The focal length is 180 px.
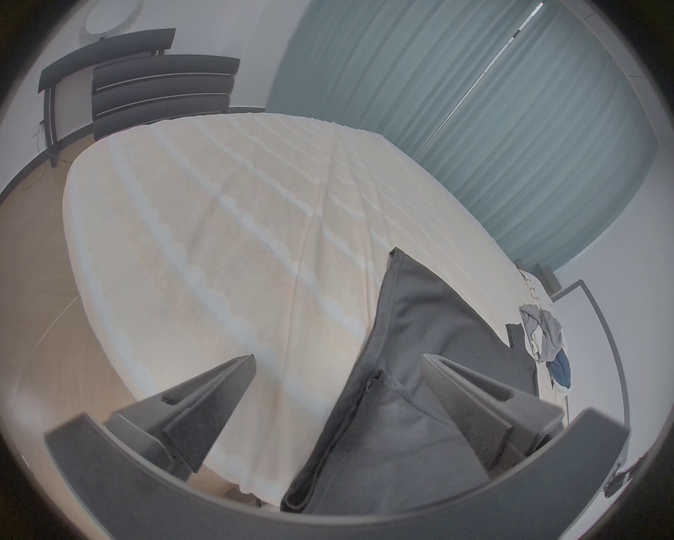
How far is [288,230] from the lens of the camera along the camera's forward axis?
19.5 centimetres

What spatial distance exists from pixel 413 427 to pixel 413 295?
0.484 feet

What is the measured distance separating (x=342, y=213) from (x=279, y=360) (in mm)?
211

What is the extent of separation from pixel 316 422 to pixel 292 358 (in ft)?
0.17

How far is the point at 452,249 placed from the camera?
1.327ft

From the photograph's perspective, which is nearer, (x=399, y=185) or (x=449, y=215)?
(x=399, y=185)

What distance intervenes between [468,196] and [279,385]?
5.505 feet

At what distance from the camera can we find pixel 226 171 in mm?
202

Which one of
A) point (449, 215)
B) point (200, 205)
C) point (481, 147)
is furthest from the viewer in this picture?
point (481, 147)

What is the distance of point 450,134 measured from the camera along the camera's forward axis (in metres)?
1.01

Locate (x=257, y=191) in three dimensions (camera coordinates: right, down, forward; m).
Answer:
(-0.098, -0.099, 0.207)

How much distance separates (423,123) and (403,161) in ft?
2.27

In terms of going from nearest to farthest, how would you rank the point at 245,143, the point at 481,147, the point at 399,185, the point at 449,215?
the point at 245,143 < the point at 399,185 < the point at 449,215 < the point at 481,147

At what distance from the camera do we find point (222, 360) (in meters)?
0.10

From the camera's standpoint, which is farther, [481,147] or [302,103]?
[302,103]

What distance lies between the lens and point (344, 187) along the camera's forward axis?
1.023 feet

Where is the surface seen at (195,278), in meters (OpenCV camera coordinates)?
(-0.111, 0.007, 0.121)

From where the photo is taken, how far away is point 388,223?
0.31 m

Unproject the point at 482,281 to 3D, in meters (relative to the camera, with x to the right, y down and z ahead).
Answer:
(0.399, 0.030, 0.412)

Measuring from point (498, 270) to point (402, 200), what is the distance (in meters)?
0.56

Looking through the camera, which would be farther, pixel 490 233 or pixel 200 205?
pixel 490 233

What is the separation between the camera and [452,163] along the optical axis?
112.0 cm

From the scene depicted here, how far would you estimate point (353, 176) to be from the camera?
14.10 inches
